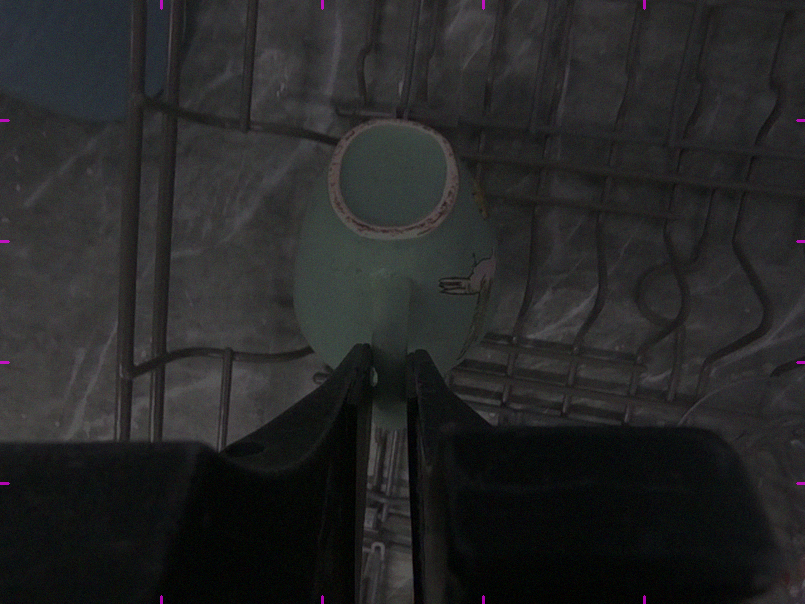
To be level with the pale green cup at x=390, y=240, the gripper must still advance 20 mm.
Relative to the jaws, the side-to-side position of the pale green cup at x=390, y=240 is 3 mm to the left.
